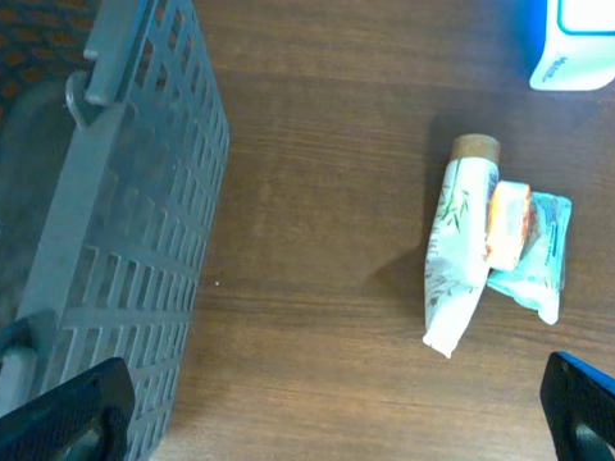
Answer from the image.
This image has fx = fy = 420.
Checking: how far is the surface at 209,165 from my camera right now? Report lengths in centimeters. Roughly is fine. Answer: The camera is 39 cm from the surface at 209,165.
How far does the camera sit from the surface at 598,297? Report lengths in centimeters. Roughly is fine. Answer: 39 cm, roughly.
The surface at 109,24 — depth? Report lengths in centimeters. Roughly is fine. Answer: Roughly 18 cm from the viewpoint.
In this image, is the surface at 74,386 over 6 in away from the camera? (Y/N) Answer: N.
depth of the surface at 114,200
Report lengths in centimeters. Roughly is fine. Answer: It's about 22 cm away.
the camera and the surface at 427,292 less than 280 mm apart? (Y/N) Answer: N.
